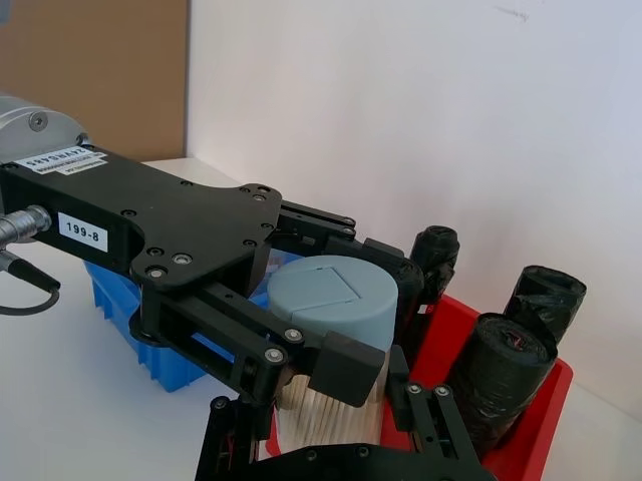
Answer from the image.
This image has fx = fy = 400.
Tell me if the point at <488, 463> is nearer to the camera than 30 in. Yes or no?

yes

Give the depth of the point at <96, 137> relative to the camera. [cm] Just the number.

71.4

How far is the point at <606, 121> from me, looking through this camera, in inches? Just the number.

14.9

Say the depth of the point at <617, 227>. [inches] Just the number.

15.5

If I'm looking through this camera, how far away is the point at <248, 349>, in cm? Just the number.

10.4

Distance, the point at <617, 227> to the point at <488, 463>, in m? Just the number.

0.263

